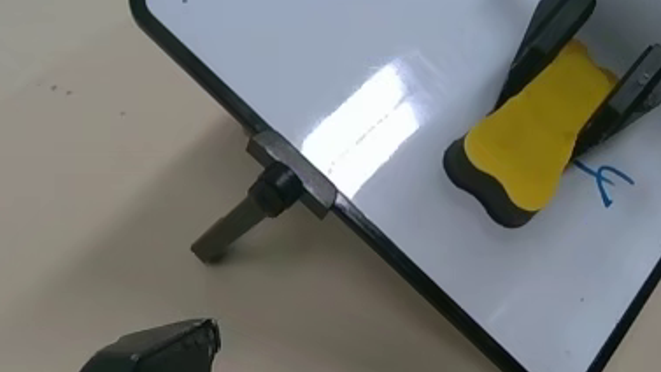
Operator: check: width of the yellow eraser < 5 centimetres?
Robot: yep
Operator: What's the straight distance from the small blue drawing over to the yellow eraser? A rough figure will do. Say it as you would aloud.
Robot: four centimetres
